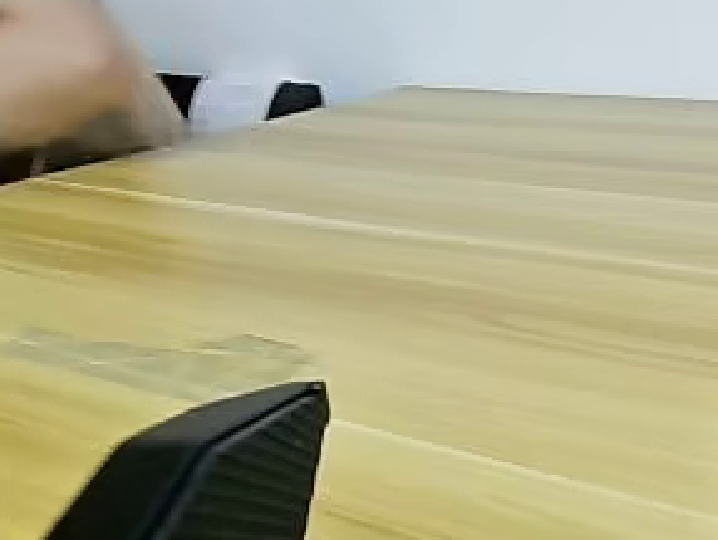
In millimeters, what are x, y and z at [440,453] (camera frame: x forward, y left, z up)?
(249, -27, -61)

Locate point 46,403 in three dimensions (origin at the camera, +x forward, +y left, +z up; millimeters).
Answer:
(308, 114, -51)

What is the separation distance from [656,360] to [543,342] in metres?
0.05

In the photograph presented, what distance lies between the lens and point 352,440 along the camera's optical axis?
10.35 inches

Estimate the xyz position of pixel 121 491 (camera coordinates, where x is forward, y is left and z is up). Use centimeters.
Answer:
(7.2, 2.1, -2.0)

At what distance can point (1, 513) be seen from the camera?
0.25 metres

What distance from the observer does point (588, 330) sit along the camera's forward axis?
1.043 ft

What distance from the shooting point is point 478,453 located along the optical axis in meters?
0.25

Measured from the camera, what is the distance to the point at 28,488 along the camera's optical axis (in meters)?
0.26

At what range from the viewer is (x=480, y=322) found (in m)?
0.34

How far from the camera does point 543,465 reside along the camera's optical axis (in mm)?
236

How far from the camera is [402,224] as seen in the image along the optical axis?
1.519 feet

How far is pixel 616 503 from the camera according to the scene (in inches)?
8.46

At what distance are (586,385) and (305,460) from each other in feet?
0.67
